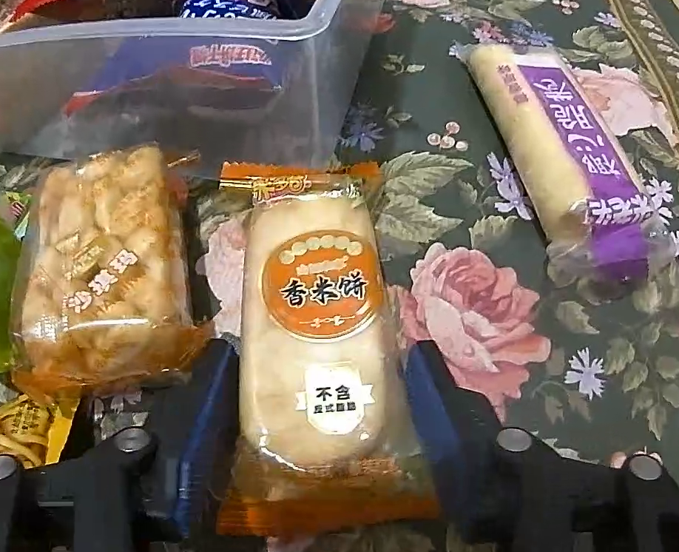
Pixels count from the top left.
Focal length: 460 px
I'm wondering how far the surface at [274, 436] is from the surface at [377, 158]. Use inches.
~4.2 inches

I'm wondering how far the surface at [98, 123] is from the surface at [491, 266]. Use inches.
~5.7 inches

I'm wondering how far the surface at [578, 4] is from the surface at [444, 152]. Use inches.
~7.6 inches

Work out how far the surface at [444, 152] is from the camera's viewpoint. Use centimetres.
~16.4 centimetres

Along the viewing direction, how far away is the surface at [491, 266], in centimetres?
~14.0 centimetres

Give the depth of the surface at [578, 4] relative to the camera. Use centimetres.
~23.5 centimetres

